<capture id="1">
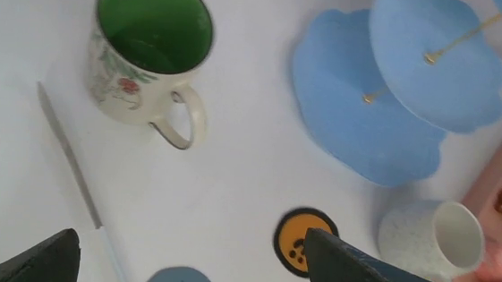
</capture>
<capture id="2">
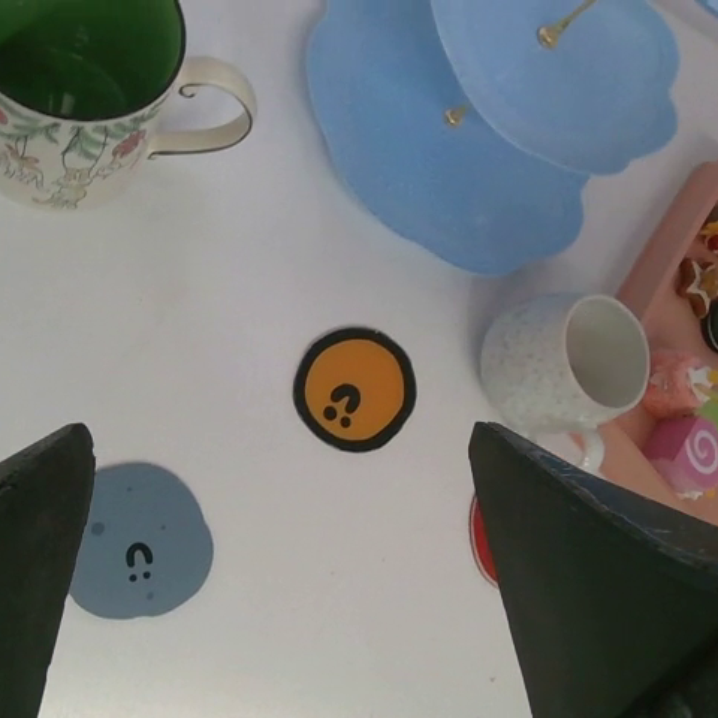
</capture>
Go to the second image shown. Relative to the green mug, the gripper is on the right.
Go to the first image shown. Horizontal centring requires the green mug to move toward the right.
